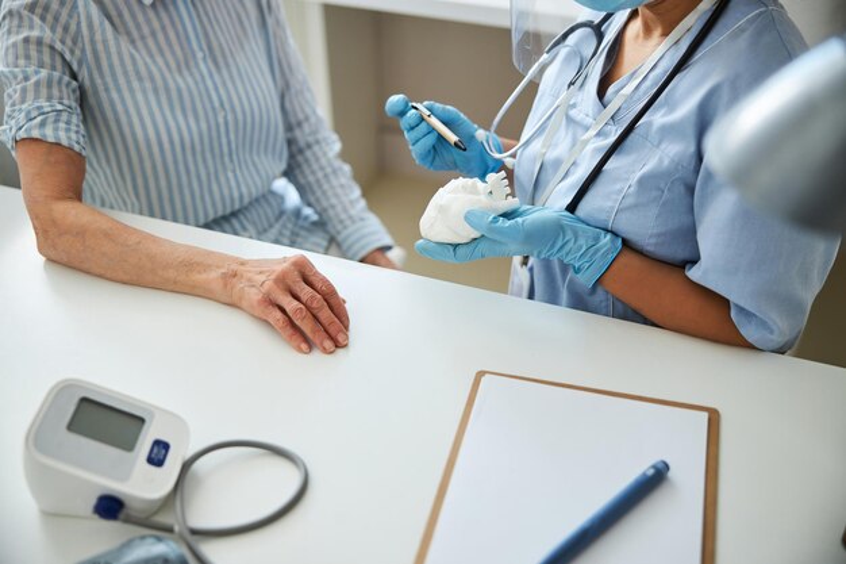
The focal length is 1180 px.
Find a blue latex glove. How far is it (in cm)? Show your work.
Pixel: (534, 241)
Edges: (418, 241), (620, 246)
Size in the image = sqrt((620 - 418)^2 + (246 - 241)^2) = 202 px
Physical size: about 20.6 cm
Depth = focal length * physical size / size in the image = 1180 * 20.6 / 202 = 120.3 cm
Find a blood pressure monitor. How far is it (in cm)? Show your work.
Pixel: (102, 452)
Edges: (26, 448), (184, 456)
Size in the image = sqrt((184 - 26)^2 + (456 - 448)^2) = 158 px
Physical size: about 13.3 cm
Depth = focal length * physical size / size in the image = 1180 * 13.3 / 158 = 99.3 cm
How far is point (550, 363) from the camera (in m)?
1.145
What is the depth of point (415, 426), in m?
1.082
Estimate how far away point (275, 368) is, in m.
1.139
